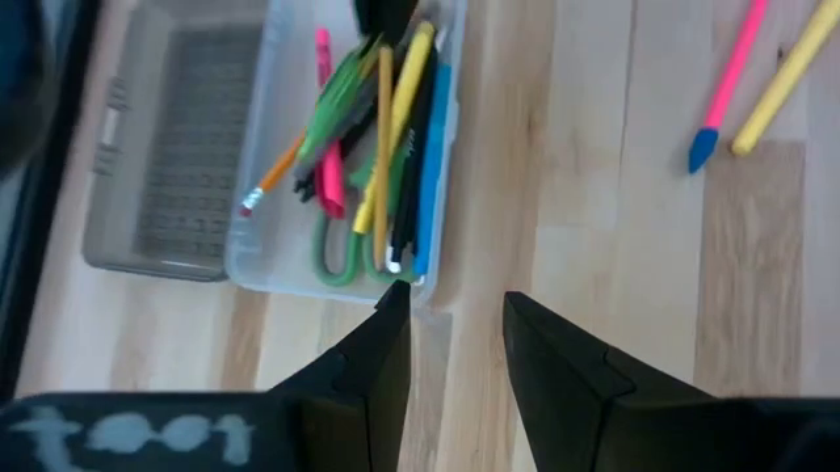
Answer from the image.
Please give the three-axis offset from the jaws to the pink pen at (331, 168). -> Left: 0.068m, then up: 0.007m, then forward: 0.171m
What's the z-distance of the blue pen at (433, 156) from the camera? -> 0.256m
quick one: wrist camera frame, up or down for the fingers to point at the blue pen at (433, 156) -> Up
The orange pencil at (284, 164) - right of the hand or not? Answer yes or no. -> No
What's the sideways correction so the jaws line up with the yellow highlighter at (797, 66)? -> Right: 0.190m
image from the wrist: is it up or down to get on the yellow highlighter at (797, 66) -> Up
How far must I push the gripper forward so the fingertips line up with the yellow highlighter at (797, 66)? -> 0.148m
